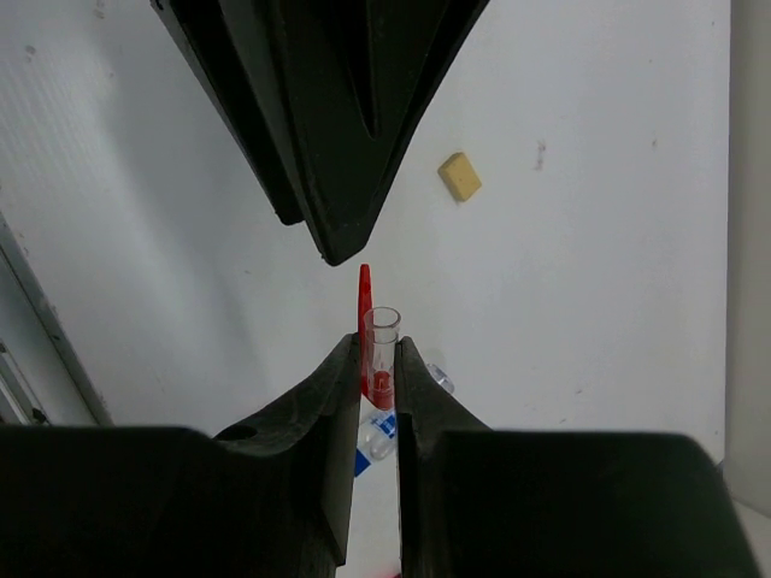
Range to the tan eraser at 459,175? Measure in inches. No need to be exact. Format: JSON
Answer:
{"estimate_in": 15}
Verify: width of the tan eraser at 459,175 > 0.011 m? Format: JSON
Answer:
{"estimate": true}
